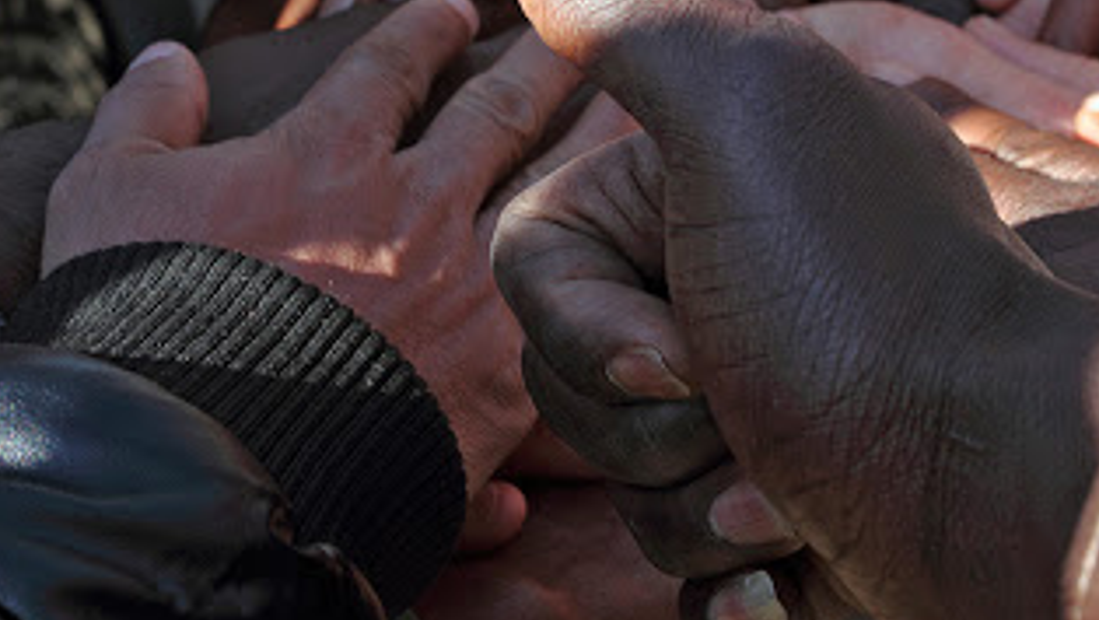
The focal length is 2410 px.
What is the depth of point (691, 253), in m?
0.38
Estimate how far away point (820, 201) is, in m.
0.37
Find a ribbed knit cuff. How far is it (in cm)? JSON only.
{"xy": [278, 394], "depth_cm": 43.8}
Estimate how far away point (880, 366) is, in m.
0.37
